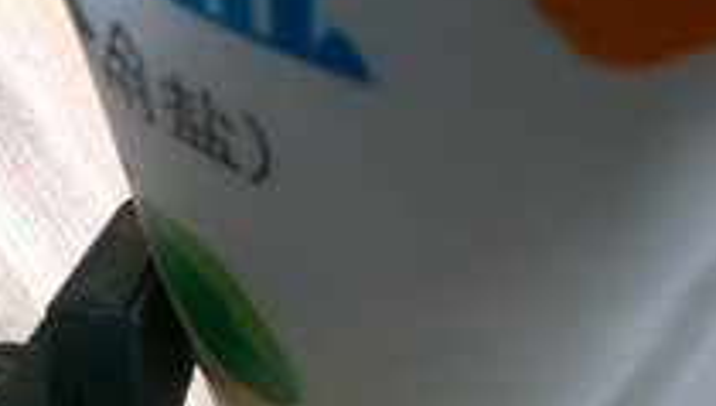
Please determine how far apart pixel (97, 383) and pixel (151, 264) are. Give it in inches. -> ~0.6 inches
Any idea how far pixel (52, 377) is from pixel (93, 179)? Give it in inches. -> Roughly 5.4 inches.
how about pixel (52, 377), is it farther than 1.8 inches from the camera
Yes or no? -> Yes
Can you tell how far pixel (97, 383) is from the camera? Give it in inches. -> Approximately 2.9 inches.
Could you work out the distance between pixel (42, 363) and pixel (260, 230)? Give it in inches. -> Estimated: 1.3 inches.
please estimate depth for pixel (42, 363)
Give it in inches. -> That's 2.9 inches.
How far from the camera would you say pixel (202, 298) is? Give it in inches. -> 2.6 inches, roughly.
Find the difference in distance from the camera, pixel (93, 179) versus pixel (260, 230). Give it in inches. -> I'd say 5.8 inches.
